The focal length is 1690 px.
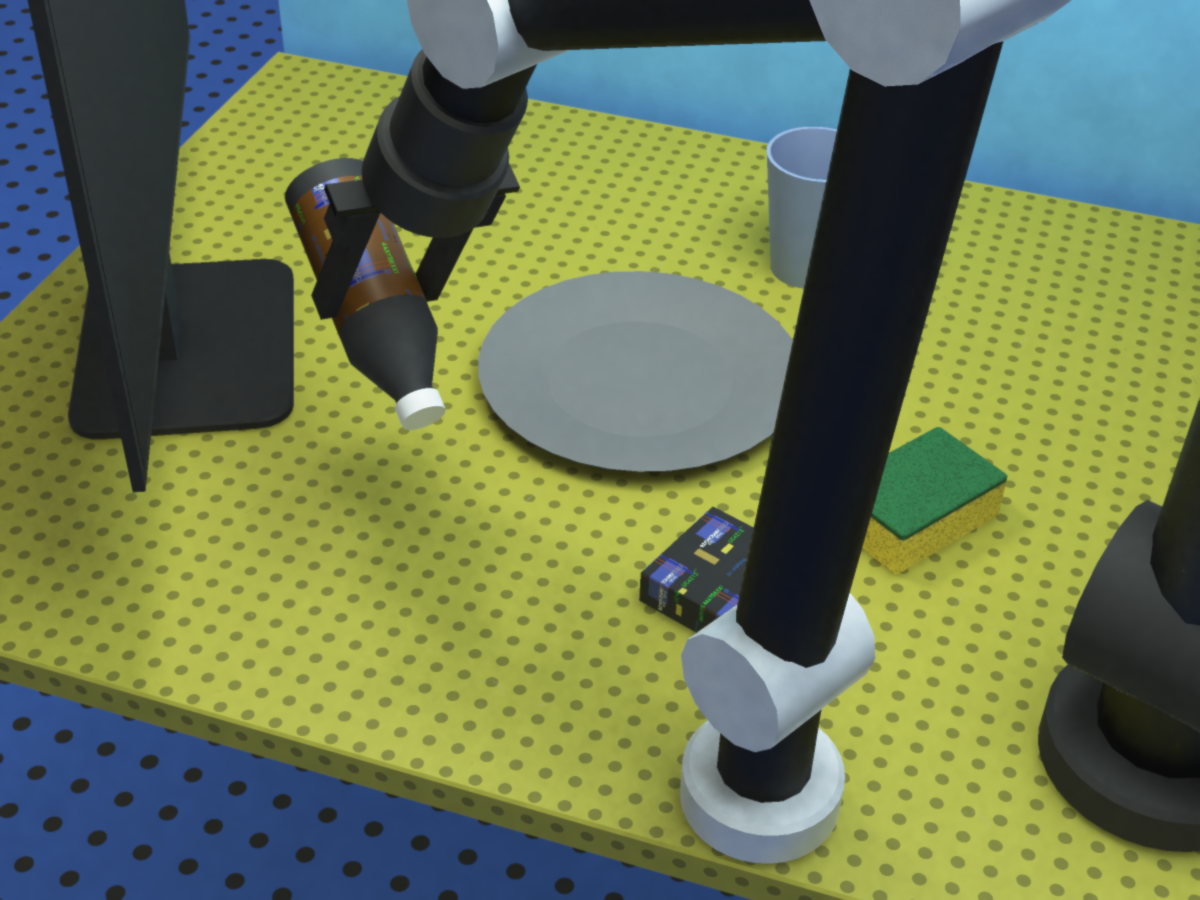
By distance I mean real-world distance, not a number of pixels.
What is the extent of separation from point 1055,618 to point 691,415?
31.9 centimetres

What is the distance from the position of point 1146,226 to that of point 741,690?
2.679 feet

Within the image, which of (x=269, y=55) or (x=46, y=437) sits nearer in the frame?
(x=46, y=437)

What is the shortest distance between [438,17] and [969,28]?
341mm

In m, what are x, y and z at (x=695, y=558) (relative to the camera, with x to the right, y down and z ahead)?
(0.065, 0.074, 1.159)

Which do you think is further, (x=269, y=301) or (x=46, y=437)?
(x=269, y=301)

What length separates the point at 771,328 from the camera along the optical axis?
1.382m

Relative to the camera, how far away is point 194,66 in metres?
3.156

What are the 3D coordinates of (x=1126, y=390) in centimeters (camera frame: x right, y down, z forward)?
(42.1, -4.8, 135.6)

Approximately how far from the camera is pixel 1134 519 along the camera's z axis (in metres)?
0.981

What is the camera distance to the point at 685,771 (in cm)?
101.5

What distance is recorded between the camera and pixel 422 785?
105.5cm

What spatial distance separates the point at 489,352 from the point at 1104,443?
1.588ft

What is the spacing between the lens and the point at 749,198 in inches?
61.43

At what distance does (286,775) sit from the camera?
1912 mm

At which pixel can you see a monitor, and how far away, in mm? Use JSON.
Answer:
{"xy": [127, 236], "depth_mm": 1063}

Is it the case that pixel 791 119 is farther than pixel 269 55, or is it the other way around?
pixel 269 55

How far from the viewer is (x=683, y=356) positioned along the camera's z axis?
4.497 feet

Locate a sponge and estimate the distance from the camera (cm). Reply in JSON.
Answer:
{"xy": [930, 499], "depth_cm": 119.3}
